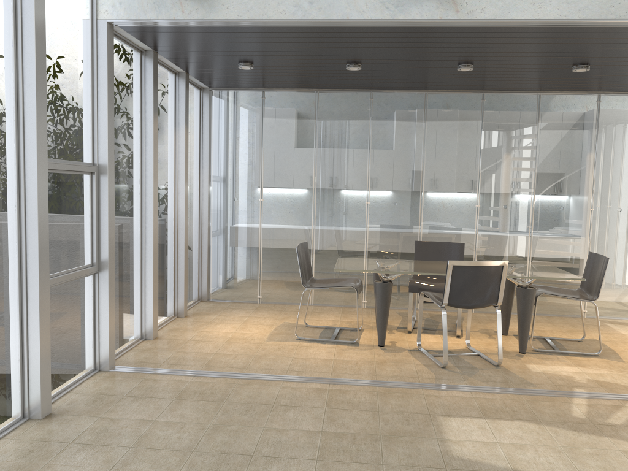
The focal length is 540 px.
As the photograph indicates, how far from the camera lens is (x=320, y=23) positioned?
397 cm

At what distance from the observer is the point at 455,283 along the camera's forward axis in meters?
4.53

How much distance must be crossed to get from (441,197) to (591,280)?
200cm

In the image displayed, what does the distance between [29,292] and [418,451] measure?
2.51m

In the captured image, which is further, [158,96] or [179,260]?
[179,260]

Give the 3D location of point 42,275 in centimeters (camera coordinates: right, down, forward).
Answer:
(-167, 25, 335)

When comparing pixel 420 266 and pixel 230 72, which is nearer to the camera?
pixel 420 266

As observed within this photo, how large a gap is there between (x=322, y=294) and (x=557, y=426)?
3745mm

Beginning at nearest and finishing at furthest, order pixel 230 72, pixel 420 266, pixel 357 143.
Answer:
pixel 420 266, pixel 230 72, pixel 357 143

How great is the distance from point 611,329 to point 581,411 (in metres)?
2.78

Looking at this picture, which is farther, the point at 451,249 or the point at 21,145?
the point at 451,249

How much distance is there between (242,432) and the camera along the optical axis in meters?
3.28

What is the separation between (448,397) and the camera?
12.9ft

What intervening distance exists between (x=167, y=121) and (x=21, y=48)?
2525mm

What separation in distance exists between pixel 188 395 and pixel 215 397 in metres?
0.20

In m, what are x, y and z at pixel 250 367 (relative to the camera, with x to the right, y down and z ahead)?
(-0.52, 1.09, 4.49)

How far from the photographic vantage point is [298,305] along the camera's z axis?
6914mm

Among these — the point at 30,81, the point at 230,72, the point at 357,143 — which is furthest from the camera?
the point at 357,143

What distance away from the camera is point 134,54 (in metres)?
4.84

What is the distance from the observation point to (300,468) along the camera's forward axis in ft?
9.43

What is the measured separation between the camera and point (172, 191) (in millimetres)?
5908

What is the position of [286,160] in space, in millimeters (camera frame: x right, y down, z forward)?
(-348, -938, 6790)

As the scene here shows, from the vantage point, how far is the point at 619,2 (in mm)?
3744
